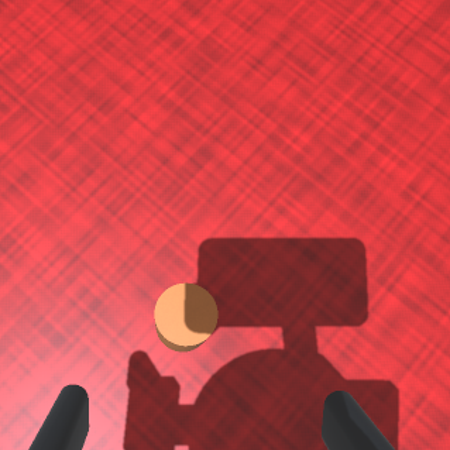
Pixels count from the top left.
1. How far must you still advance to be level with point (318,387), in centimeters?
Approx. 7.6 centimeters
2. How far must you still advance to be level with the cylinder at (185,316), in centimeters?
Approx. 5.4 centimeters
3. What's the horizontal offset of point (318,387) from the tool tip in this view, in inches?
Right by 2.4 inches
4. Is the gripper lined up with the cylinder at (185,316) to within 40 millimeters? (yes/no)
Yes
